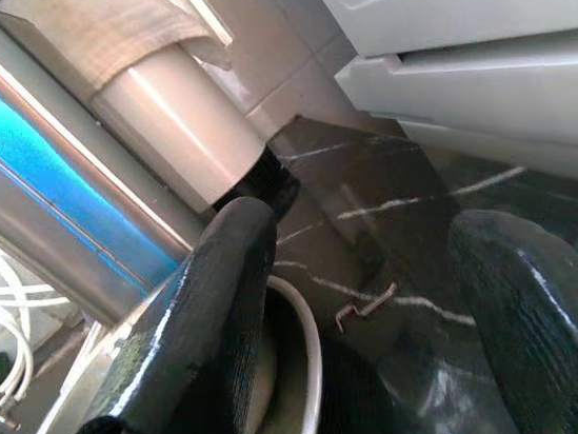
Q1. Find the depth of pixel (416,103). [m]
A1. 0.309 meters

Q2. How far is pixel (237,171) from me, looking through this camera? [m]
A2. 0.374 meters

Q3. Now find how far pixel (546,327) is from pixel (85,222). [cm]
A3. 27.3 centimeters

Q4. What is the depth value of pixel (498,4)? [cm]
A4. 18.3 centimeters

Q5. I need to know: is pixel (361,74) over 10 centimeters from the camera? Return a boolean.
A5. True

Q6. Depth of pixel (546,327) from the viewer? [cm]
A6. 6.2 centimeters

